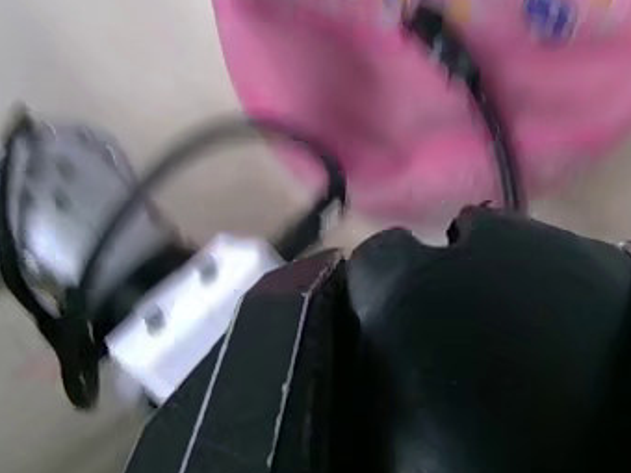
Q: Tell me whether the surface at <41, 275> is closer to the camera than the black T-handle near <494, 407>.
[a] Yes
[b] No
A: [b] No
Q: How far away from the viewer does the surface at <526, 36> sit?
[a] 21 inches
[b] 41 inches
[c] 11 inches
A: [c] 11 inches
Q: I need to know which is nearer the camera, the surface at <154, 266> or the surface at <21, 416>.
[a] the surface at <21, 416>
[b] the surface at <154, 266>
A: [b] the surface at <154, 266>
